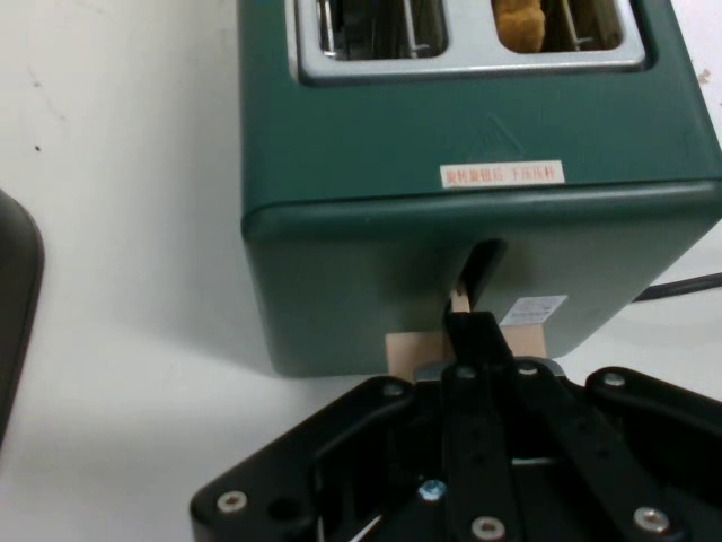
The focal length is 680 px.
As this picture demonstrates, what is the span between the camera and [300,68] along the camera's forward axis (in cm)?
17.5

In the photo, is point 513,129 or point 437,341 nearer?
point 513,129

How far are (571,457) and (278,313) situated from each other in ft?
0.392

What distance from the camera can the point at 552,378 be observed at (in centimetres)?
14.4

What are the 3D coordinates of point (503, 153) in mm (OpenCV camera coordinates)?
(35, -29, 169)

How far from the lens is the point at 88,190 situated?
33.9cm

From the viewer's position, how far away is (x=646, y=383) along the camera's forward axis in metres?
0.144

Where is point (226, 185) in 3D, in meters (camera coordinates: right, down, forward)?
(-0.068, -0.042, 0.343)

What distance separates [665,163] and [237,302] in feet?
0.668

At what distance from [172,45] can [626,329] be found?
10.90 inches

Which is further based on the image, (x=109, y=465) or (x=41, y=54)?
(x=41, y=54)

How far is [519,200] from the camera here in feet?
0.546

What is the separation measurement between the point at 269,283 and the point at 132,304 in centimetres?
15.3

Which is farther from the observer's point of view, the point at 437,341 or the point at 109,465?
the point at 109,465

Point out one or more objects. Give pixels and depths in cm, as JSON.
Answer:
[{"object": "dark green two-slot toaster", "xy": [451, 226], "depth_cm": 16.7}, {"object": "wooden lever", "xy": [406, 351], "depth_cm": 23.1}]

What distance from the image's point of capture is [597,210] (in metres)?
0.170

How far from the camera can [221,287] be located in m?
0.322

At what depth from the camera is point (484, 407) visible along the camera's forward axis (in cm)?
13.0
